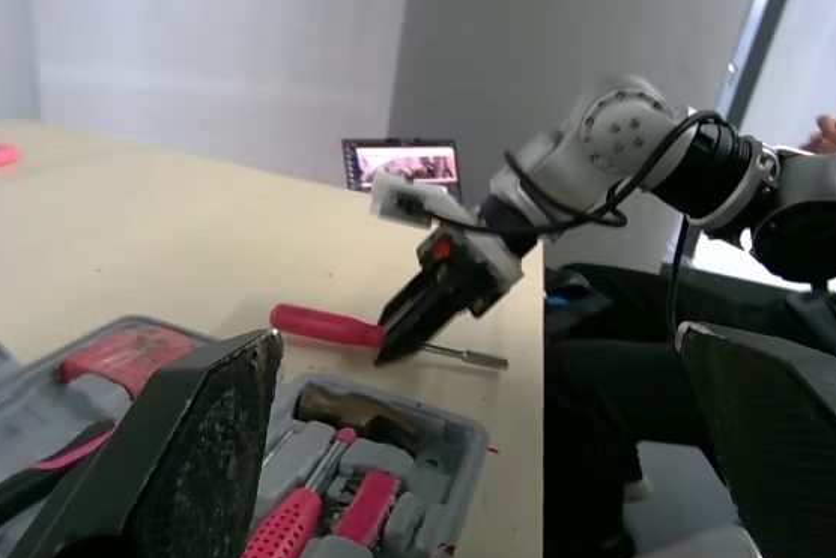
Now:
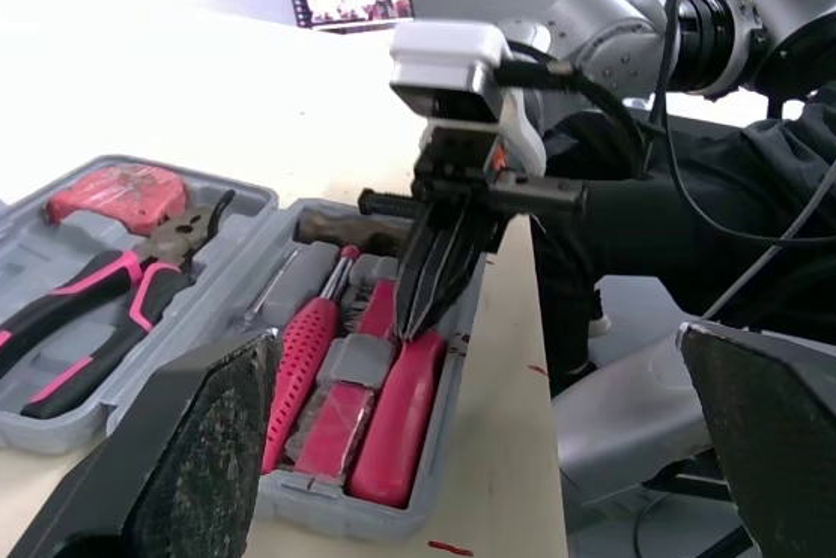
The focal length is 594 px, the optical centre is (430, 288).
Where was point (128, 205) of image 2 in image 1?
[136, 370]
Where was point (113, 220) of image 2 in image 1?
[118, 386]
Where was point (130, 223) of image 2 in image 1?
[133, 389]
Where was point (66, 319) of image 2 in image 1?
[43, 496]
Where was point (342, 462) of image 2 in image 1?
out of view
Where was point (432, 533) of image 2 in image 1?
out of view
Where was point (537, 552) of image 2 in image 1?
out of view
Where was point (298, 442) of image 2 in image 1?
out of view
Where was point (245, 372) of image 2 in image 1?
on the gripper
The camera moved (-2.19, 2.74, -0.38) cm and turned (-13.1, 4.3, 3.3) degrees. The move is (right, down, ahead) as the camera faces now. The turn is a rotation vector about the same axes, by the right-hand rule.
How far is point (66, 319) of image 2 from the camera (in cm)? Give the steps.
Match in image 1: (43, 496)
Lens distortion: too large to triangulate
Depth ~ 25.1 cm
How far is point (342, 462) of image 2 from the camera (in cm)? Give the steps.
Match in image 1: out of view, so can't triangulate
Depth ~ 20.5 cm
